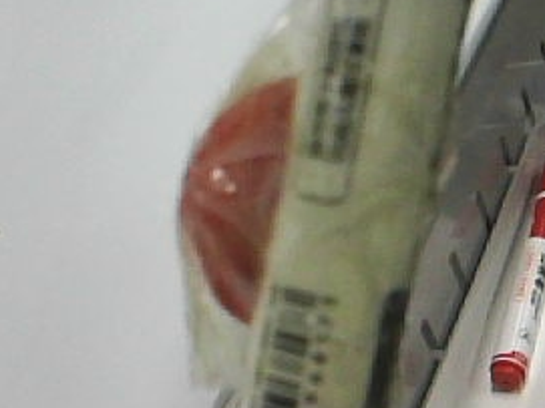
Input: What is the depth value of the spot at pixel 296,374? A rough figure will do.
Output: about 0.09 meters
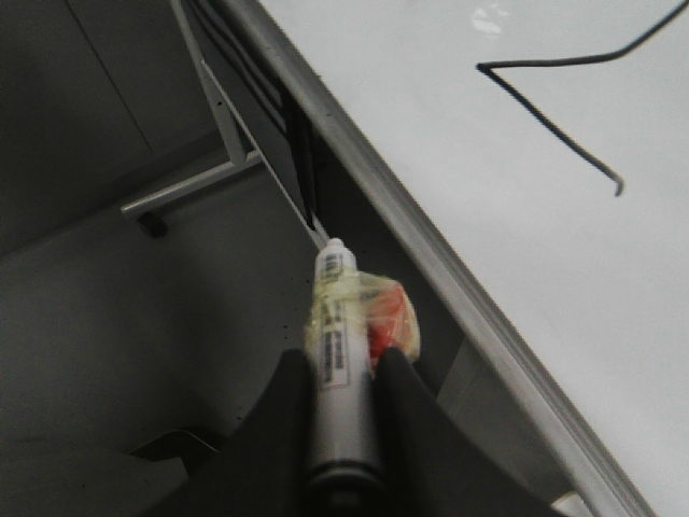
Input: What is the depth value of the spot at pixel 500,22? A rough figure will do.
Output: about 0.23 meters
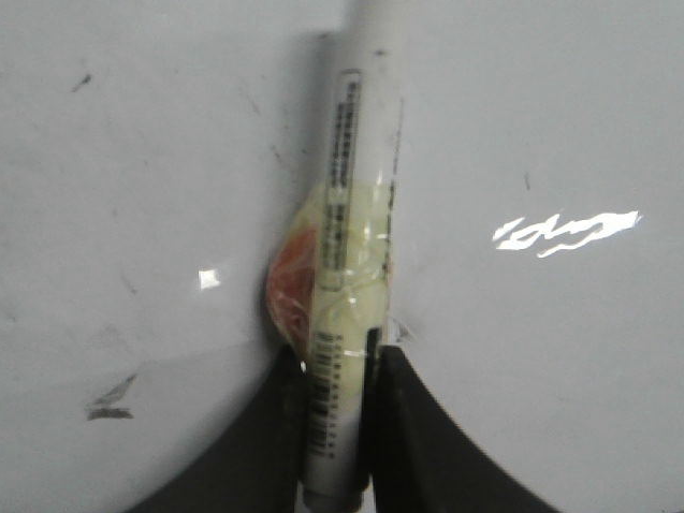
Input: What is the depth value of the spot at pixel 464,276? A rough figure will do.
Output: about 0.14 meters
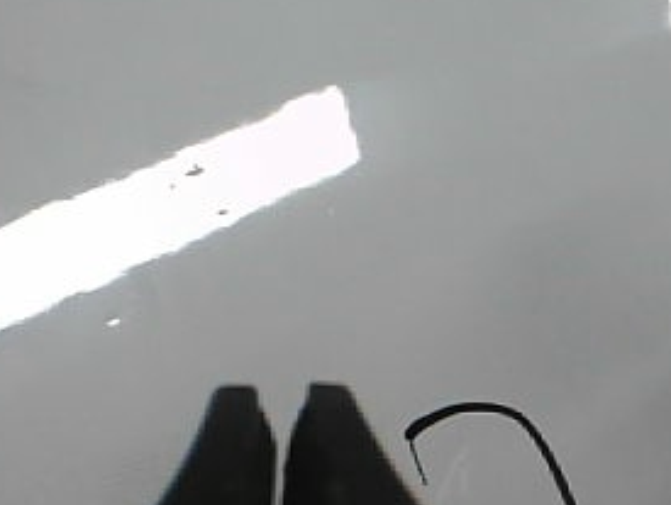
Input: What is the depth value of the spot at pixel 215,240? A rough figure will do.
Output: about 0.34 meters
